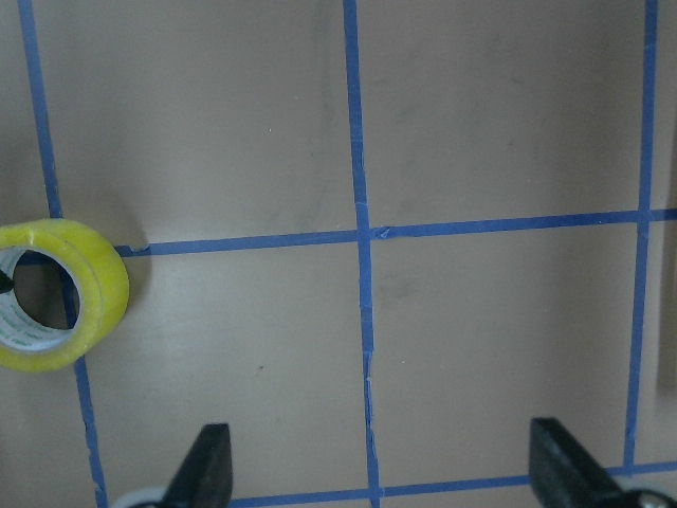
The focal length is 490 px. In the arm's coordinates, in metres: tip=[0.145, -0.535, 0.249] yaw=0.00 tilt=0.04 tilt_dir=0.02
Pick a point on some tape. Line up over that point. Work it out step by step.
Tape: pixel (32, 346)
Spot straight below the gripper: (344, 289)
Offset right in the picture ~ -0.242 m
Offset up in the picture ~ -0.032 m
Picture right, in the arm's axes = (cos(yaw), sin(yaw)) = (cos(0.00), sin(0.00)) = (1.000, 0.000)
Picture up, in the arm's axes = (-sin(yaw), cos(yaw)) = (0.000, 1.000)
Move = offset right * picture right + offset up * picture up = -0.242 * (1.000, 0.000) + (-0.032) * (0.000, 1.000) = (-0.242, -0.032) m
Goal = tip + move = (0.145, -0.535) + (-0.242, -0.032) = (-0.097, -0.567) m
Length of the move = sqrt((-0.242)**2 + (-0.032)**2) = 0.244 m
Lined up before moving (within 0.02 m)? 0.244 >= 0.02, so no
